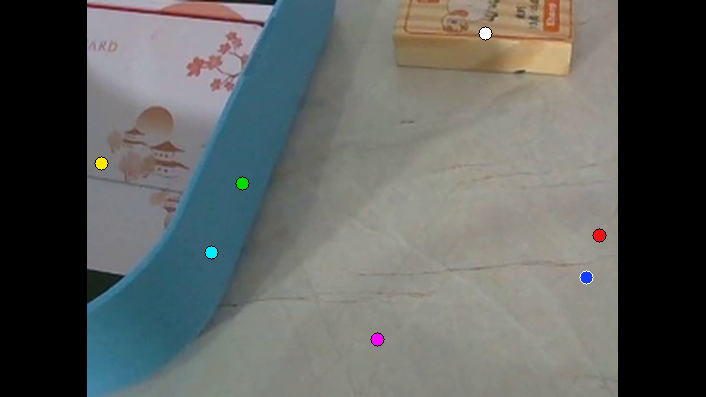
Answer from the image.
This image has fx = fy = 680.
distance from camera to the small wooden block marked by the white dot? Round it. Approximately 23 cm.
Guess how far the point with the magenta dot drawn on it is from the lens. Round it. Approximately 18 cm.
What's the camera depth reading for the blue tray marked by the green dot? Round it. Approximately 19 cm.
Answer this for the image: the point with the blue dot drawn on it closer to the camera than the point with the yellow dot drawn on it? Yes.
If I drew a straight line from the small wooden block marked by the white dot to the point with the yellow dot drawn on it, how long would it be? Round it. Approximately 13 cm.
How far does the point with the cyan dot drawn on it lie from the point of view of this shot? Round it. Approximately 17 cm.
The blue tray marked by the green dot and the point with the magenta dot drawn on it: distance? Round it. Approximately 6 cm.
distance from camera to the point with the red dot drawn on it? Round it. Approximately 19 cm.
